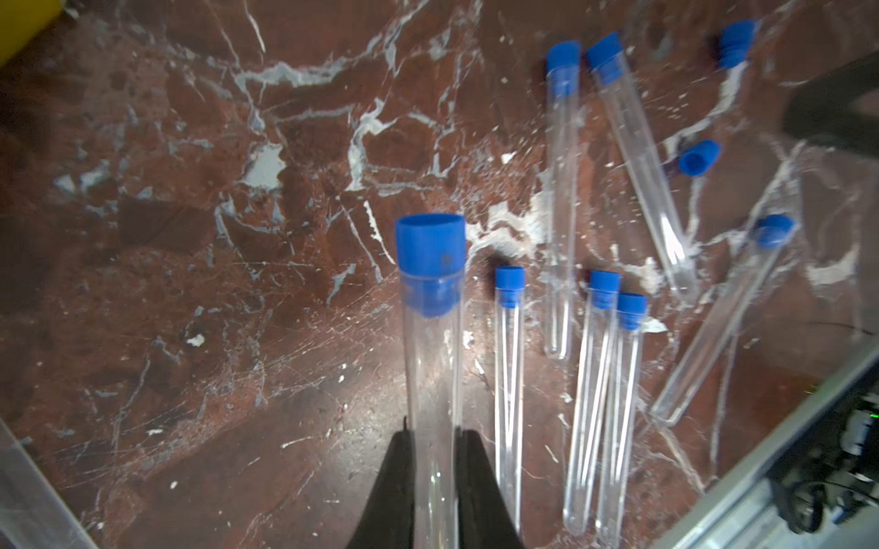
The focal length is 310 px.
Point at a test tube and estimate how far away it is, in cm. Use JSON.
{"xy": [755, 261], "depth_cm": 22.1}
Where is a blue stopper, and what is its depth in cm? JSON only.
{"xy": [697, 161], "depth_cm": 19.0}
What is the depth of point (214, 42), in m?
0.126
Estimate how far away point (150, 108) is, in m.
0.123
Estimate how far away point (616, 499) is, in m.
0.214
